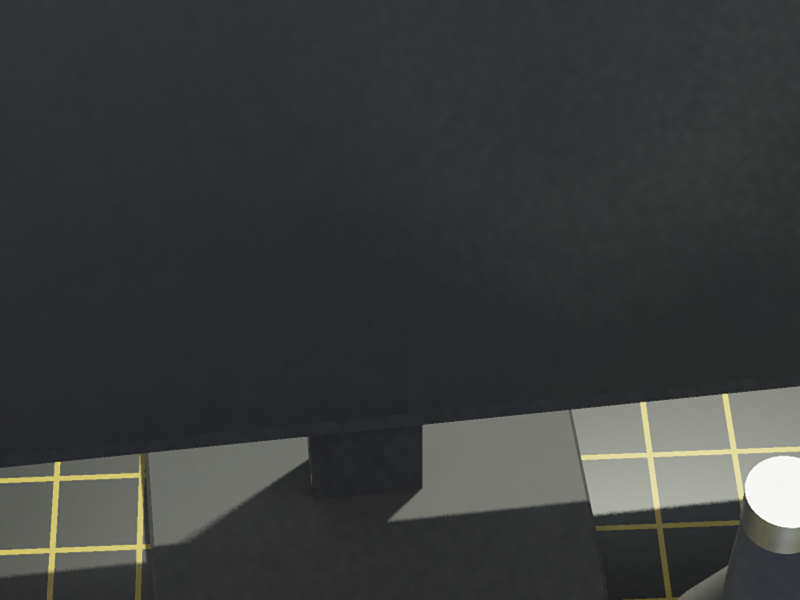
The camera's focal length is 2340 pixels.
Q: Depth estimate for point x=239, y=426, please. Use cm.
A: 109.5 centimeters.
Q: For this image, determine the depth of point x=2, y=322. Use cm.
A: 101.5 centimeters.
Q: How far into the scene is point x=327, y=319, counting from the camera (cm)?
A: 104.0 centimeters.
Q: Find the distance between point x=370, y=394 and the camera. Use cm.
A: 108.8 centimeters.
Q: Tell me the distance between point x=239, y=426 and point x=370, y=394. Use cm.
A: 6.4 centimeters.
